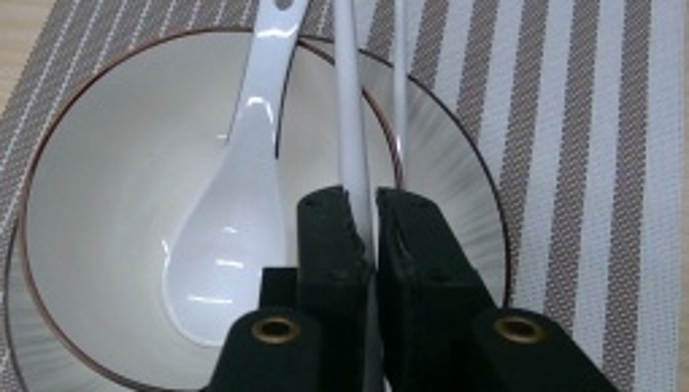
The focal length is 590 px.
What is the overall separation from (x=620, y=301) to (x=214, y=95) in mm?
170

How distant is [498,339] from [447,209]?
6.24 inches

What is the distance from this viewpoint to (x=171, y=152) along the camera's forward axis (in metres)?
0.22

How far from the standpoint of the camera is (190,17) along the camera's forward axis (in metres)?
0.28

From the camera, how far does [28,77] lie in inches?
10.86

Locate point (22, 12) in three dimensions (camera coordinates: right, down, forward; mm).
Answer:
(-165, -94, 291)

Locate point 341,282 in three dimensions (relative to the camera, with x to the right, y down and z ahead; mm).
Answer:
(0, 11, 76)

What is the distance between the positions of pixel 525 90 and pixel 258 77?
0.13 metres

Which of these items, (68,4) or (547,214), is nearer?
(547,214)

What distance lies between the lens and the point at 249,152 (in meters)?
0.19

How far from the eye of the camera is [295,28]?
183 millimetres

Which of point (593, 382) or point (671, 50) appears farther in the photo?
point (671, 50)

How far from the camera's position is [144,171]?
0.710 ft

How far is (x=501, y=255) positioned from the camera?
0.670 feet

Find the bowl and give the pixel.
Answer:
(131,177)

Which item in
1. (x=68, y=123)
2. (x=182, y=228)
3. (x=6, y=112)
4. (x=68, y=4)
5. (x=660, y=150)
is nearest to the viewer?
(x=68, y=123)

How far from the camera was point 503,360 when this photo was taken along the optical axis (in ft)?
0.22

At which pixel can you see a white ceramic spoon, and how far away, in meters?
(236, 198), 0.199 meters

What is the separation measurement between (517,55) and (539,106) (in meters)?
0.03
